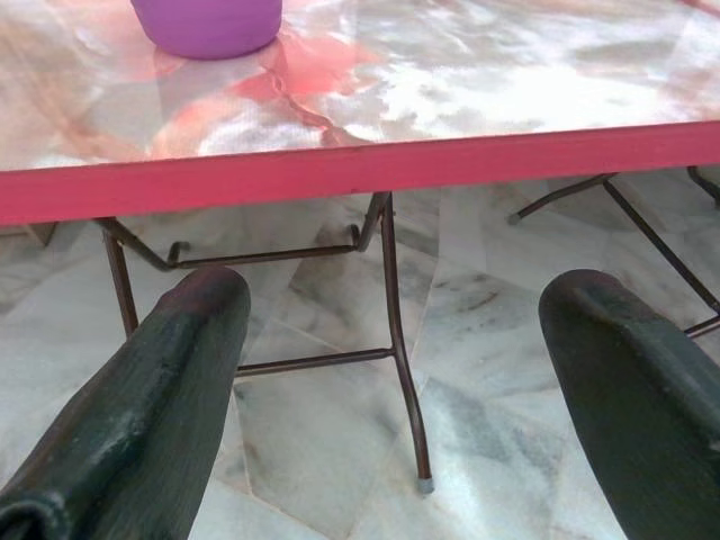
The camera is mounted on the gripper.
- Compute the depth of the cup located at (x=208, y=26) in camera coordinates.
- 17.8 cm
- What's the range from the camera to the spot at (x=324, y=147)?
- 15.1 cm
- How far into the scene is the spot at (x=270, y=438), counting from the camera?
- 77.7 cm
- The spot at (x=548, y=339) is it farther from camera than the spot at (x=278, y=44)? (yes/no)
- no
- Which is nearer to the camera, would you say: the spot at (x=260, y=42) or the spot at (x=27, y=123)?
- the spot at (x=27, y=123)
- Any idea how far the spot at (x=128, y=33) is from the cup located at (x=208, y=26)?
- 6.1 cm
